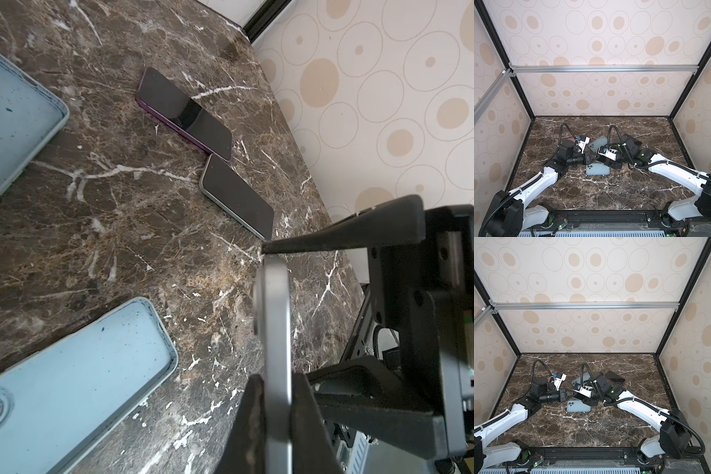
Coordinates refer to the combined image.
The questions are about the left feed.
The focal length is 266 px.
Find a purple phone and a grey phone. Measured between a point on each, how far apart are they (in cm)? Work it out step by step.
Purple phone: pixel (182, 110), depth ≈ 37.4 cm
Grey phone: pixel (238, 197), depth ≈ 40.6 cm
Gap across the image ≈ 13.3 cm
Depth gap = 40.6 - 37.4 = 3.2 cm
Distance = sqrt(gap across the image^2 + depth gap^2) = sqrt(13.3^2 + 3.2^2) = 13.7 cm
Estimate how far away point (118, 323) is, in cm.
23.2
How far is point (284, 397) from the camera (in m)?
0.075
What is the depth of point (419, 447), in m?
0.120
